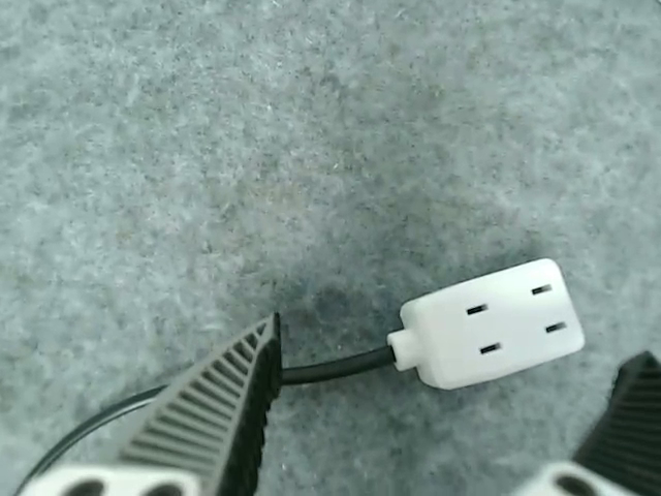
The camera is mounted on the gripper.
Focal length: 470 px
What distance separates the outlet socket at x=485, y=323 from the camera? Tell me briefly.
=> Maybe 5.5 inches.
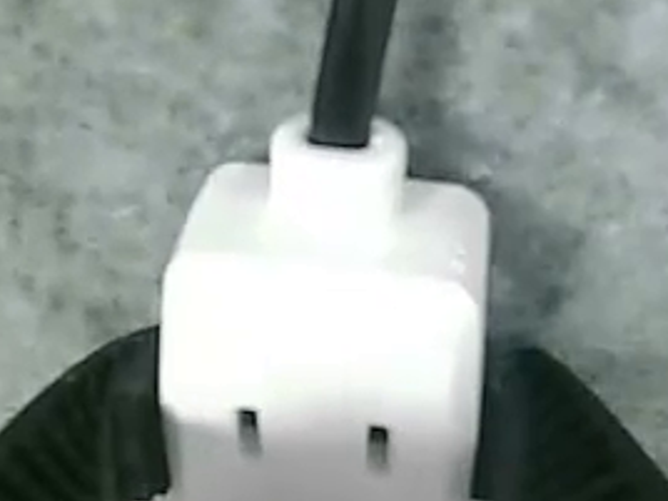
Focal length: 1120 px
What distance separates the outlet socket at x=325, y=297 from the camera? Tell me briefly.
=> Maybe 3.8 inches.
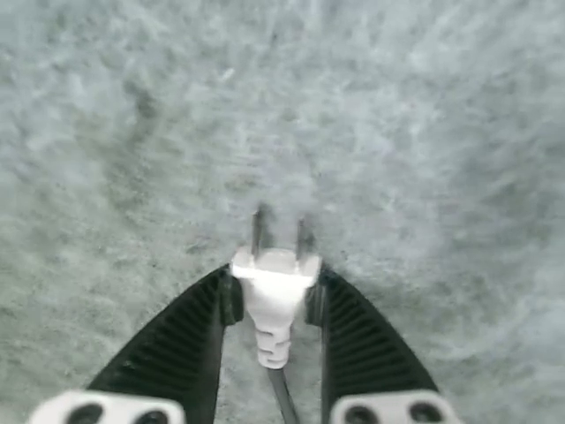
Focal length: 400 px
What distance separates pixel x=146, y=367 from the camera? Tell me briefly.
=> Maybe 3.3 inches.
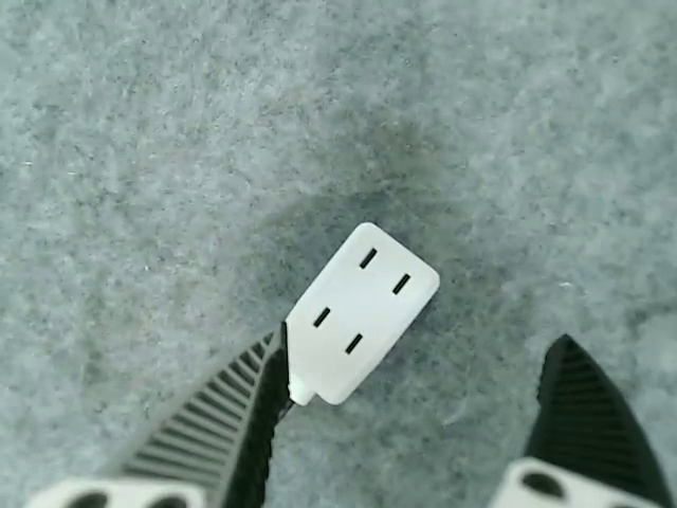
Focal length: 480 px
What distance separates the outlet socket at x=360, y=311 from the camera? Tell me briefly.
=> Maybe 5.5 inches.
